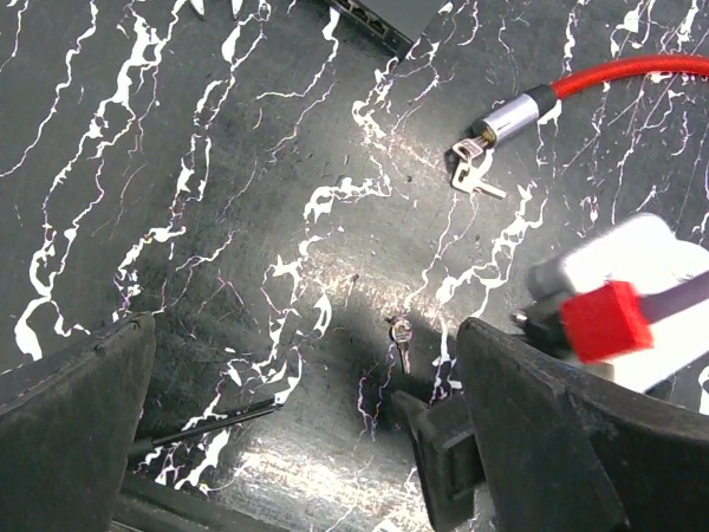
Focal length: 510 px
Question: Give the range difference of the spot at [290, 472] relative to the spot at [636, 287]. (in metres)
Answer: 0.169

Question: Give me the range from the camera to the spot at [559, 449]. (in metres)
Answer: 0.092

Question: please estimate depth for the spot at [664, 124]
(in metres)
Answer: 0.420

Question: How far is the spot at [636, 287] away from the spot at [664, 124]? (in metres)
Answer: 0.332

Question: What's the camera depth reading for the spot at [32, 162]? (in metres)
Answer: 0.306

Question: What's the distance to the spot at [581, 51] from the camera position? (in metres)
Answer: 0.410

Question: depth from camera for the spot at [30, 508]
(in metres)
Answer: 0.080

